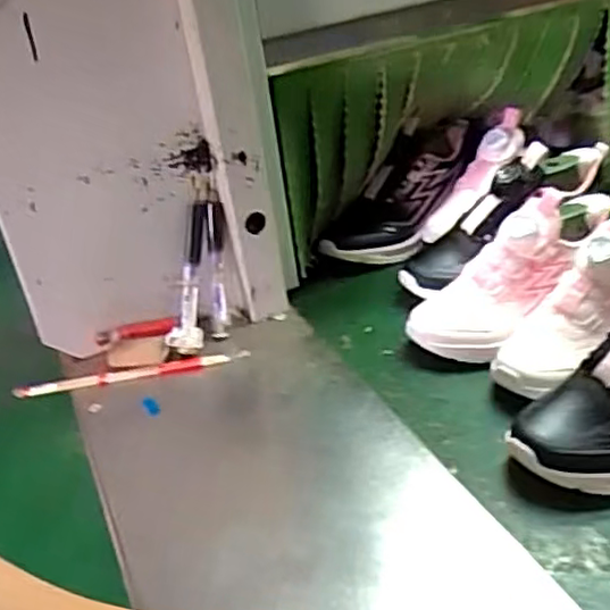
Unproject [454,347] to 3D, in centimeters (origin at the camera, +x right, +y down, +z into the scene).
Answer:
(13.9, 3.9, 68.5)

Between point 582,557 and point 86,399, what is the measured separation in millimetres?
431

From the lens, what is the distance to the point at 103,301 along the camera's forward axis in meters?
0.70

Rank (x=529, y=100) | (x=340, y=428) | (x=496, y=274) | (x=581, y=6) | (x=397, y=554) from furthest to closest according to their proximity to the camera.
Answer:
(x=529, y=100)
(x=581, y=6)
(x=496, y=274)
(x=340, y=428)
(x=397, y=554)

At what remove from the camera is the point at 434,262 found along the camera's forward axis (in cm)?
77.5

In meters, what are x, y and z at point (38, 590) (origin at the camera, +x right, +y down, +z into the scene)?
(-0.105, 0.112, 0.288)

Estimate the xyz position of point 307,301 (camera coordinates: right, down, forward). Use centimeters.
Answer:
(0.2, -0.4, 79.5)

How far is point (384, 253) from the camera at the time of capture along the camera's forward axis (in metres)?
0.84

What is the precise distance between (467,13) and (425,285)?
272mm

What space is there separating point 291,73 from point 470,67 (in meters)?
0.24

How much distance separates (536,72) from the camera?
2.756ft

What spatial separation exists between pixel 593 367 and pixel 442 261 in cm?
25.1

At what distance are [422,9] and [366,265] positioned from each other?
283 mm

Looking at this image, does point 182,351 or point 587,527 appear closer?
point 587,527

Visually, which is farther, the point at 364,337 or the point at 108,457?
the point at 364,337

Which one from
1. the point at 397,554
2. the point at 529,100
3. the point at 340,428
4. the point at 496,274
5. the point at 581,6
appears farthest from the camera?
the point at 529,100

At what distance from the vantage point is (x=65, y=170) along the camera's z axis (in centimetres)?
65.0

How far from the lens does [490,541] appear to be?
48.6 cm

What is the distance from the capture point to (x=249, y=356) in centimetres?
69.4

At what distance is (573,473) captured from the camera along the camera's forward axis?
53.0 cm

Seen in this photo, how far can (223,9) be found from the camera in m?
0.67

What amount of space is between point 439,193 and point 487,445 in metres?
0.39

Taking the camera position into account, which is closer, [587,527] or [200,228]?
[587,527]
